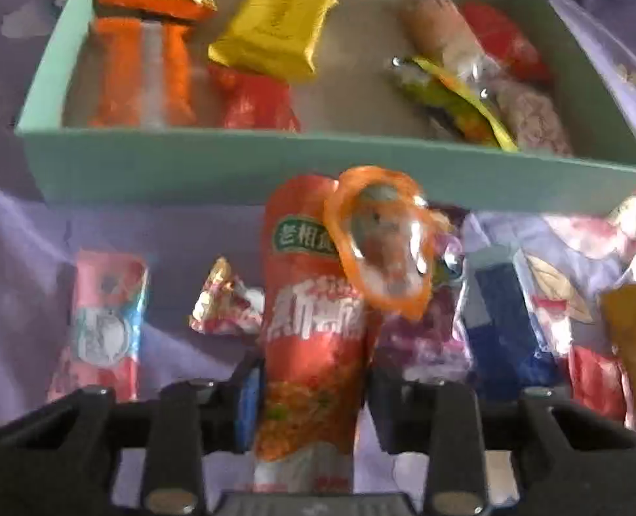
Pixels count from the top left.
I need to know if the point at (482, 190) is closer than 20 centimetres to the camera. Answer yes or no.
No
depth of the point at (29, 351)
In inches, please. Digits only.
7.7
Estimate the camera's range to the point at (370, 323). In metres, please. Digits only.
0.147
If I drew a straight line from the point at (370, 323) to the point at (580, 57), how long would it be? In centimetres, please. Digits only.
32.6
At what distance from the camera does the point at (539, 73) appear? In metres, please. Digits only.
0.364
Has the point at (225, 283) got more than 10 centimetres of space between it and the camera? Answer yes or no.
Yes
